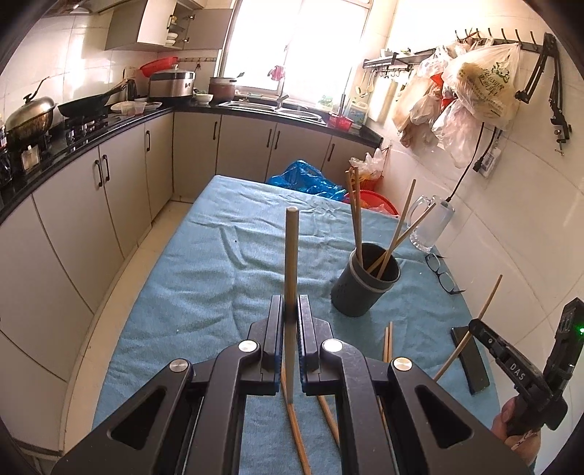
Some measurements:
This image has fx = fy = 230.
Question: What's the distance from my viewpoint to the surface at 213,336, in centimetres?
Answer: The surface at 213,336 sits about 27.0 centimetres away.

Question: How far is it from the surface at 304,137 over to the surface at 213,336, in centimetres?
Answer: I get 136.3 centimetres.

Question: I'd like to know the distance between the surface at 423,296 and the surface at 365,92. Give it in centimetres.
Answer: 168.7 centimetres or so.

Question: Need depth of the surface at 423,296 from the camera. Give it in centimetres.
Answer: Depth: 42.8 centimetres.

Question: So how far away from us is the surface at 304,137 in this picture, in centimetres?
Answer: Roughly 134.6 centimetres.

Question: What's the range from the camera to the surface at 141,278, in centimetres?
Answer: I'd estimate 105.7 centimetres.

